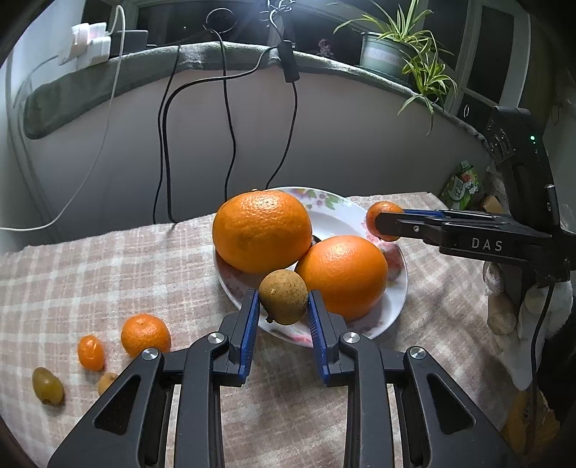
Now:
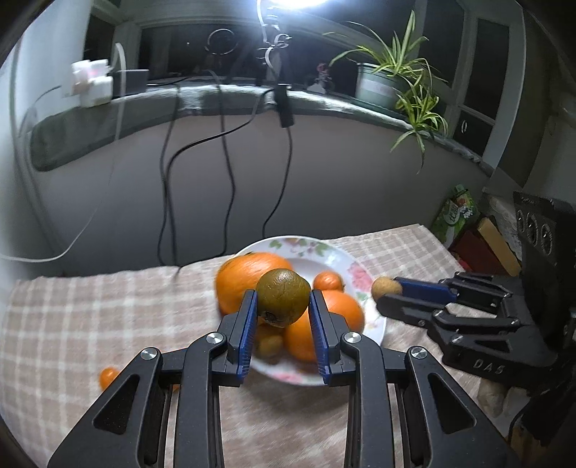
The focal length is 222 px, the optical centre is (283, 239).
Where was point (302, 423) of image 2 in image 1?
[318, 400]
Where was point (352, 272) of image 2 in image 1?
[366, 226]
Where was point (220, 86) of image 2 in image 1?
[222, 43]
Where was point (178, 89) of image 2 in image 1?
[179, 46]
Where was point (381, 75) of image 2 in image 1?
[386, 43]
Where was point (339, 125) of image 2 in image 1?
[345, 86]
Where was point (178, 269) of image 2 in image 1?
[173, 225]
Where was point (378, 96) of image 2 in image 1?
[383, 63]
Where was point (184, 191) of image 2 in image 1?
[182, 150]
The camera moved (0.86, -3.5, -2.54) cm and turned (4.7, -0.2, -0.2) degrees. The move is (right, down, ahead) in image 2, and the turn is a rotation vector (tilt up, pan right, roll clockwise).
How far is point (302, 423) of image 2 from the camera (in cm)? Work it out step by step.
Match in image 1: (318, 400)
Lens distortion: too large to triangulate
Depth by eye ≈ 14.5 cm
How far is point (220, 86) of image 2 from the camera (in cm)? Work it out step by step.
Match in image 1: (222, 43)
Lens distortion: too large to triangulate
Depth by eye ≈ 25.3 cm
